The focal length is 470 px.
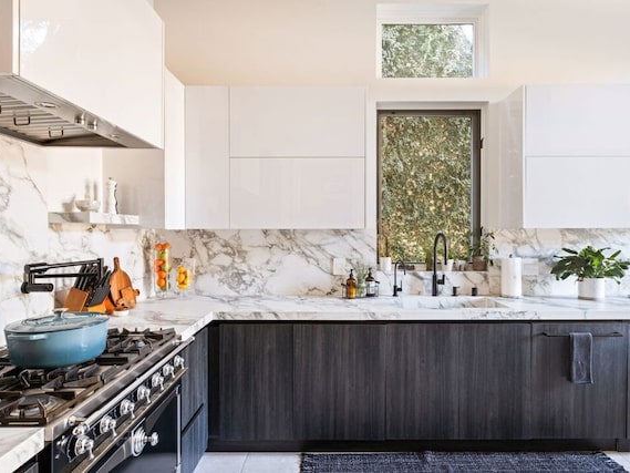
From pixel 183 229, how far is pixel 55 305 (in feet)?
3.32

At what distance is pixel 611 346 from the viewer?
2.56 m

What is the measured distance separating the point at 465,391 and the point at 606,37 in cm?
265

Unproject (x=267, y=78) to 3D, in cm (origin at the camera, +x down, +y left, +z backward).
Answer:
(-111, 33, -329)

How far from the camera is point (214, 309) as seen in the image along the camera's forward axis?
2690 mm

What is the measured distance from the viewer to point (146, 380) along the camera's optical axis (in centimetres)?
167

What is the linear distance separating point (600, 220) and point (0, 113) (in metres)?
3.09

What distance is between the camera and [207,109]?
2.93 m

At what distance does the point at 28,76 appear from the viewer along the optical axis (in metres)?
1.25

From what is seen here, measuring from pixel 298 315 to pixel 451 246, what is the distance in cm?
138

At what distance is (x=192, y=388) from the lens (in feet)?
7.64

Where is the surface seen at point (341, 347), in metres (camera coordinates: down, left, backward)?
(0.62, -0.15, -2.62)

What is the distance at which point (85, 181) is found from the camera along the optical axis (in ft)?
8.37

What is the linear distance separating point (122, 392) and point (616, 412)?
2.60 metres

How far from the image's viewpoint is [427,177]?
11.1 ft

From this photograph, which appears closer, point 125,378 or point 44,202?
point 125,378

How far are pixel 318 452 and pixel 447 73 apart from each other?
2.71 metres

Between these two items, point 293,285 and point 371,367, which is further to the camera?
point 293,285

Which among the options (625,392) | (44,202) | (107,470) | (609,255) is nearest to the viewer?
(107,470)

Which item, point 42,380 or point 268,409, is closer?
point 42,380

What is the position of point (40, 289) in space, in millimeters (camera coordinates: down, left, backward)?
(213, 1101, -1909)

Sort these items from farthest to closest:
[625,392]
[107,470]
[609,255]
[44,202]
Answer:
[609,255] > [625,392] > [44,202] > [107,470]

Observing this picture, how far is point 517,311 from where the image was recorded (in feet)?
8.46
